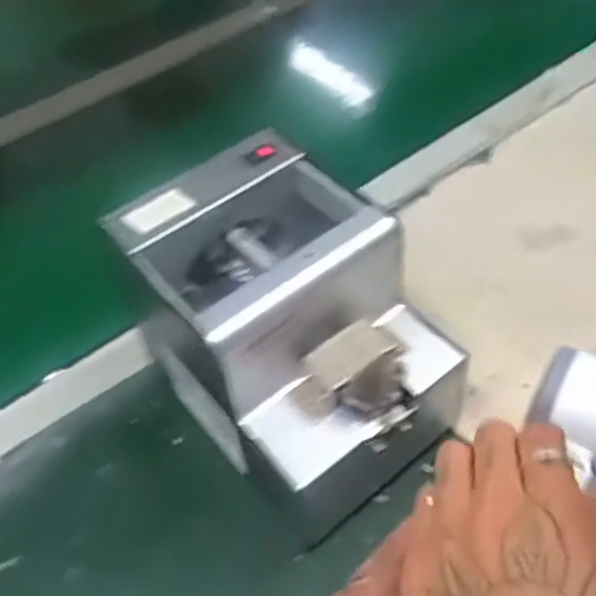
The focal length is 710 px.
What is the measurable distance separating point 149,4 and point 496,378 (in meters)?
0.750

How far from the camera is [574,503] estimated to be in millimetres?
285

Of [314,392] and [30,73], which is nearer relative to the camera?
[314,392]

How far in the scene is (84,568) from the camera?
43.2 cm

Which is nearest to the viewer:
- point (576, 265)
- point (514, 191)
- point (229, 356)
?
point (229, 356)

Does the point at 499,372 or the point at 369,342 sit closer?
the point at 369,342

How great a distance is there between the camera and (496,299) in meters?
0.515

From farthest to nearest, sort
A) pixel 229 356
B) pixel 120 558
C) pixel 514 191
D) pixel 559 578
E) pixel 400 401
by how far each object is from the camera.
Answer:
pixel 514 191
pixel 120 558
pixel 400 401
pixel 229 356
pixel 559 578

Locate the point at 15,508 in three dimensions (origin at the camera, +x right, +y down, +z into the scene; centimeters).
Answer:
(-17.4, 13.0, 45.1)

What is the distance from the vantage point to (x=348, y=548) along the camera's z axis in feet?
1.377

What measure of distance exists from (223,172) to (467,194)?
256mm

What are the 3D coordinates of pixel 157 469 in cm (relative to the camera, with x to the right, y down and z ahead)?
(-9.0, 10.9, 46.5)

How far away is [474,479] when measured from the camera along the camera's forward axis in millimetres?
307

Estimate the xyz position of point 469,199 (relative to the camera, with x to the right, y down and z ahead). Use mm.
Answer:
(142, -82, 587)

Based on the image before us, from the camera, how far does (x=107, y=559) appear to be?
0.433 meters

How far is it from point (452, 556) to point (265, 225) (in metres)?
0.229

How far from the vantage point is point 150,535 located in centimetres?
44.1

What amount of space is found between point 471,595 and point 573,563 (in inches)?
1.56

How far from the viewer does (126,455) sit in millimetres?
470

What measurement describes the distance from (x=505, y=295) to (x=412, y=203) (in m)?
0.118

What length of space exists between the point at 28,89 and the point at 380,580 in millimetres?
920

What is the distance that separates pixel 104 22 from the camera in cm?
98.8

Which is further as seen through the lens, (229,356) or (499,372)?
(499,372)
